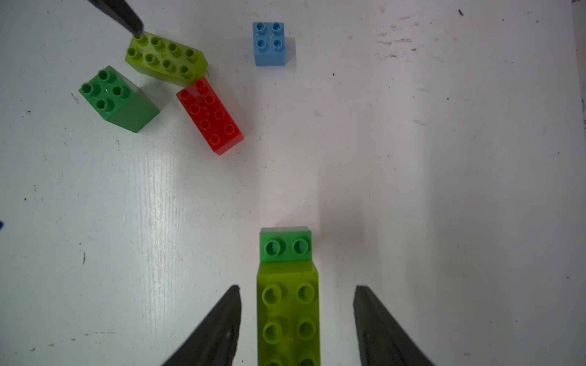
Input: To set a cup down as far from the wide green brick at (x=114, y=97) as possible, which side of the image should it go on, left or right?
1: left 2: right
Output: 2: right
Input: In image coordinates where x increases rightward, what sign, negative or positive, does the horizontal displacement from the wide green brick at (x=114, y=97) to the blue brick at (x=269, y=32) have?
1: negative 2: positive
Output: 2: positive
Input: Would pushing the blue brick at (x=269, y=32) to the left, as seen from the camera, move it toward the lime brick at (x=159, y=57)?
1: no 2: yes
Output: 2: yes
